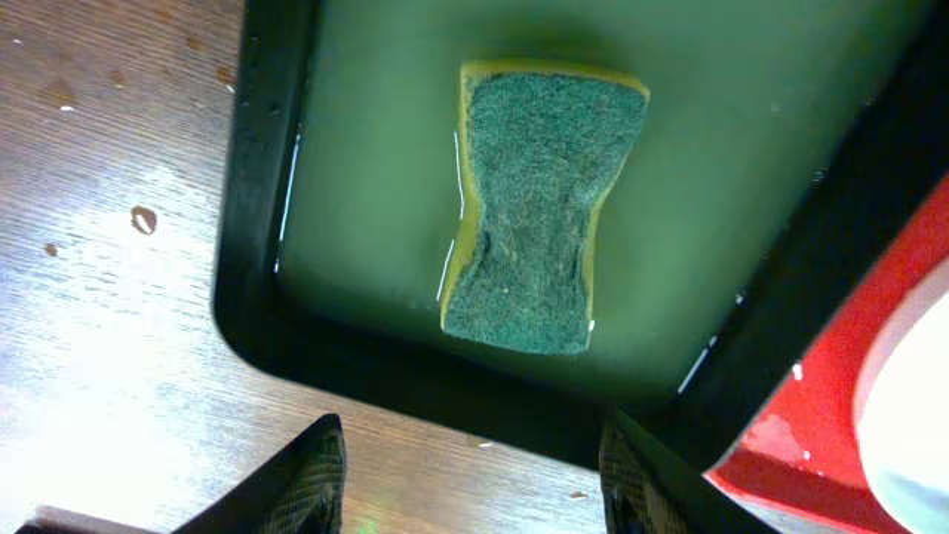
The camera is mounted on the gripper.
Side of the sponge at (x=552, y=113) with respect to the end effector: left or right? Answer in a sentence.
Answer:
With respect to the fingers, the sponge at (x=552, y=113) is located on the right.
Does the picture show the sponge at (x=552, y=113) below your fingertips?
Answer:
Nope.
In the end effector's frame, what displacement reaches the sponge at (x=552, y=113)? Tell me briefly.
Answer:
It's 0.023 meters right, 0.051 meters up and 0.074 meters forward.
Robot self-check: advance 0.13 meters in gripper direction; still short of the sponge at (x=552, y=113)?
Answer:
nope
